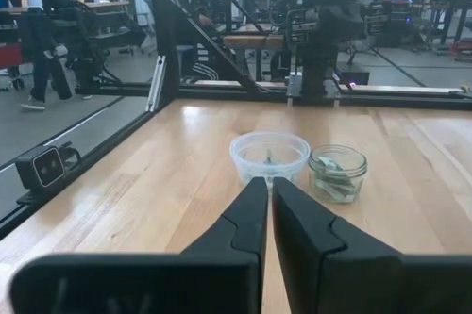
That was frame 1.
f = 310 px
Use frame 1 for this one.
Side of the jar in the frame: right.
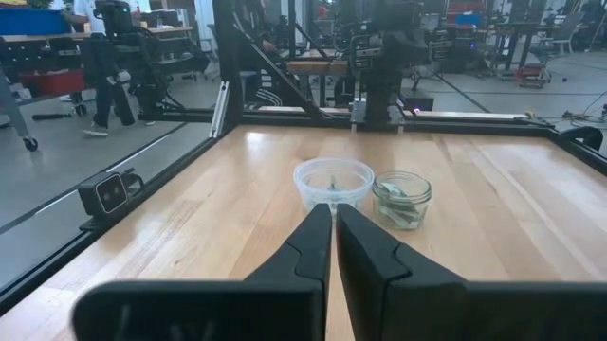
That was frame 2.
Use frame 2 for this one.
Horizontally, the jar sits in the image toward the right.
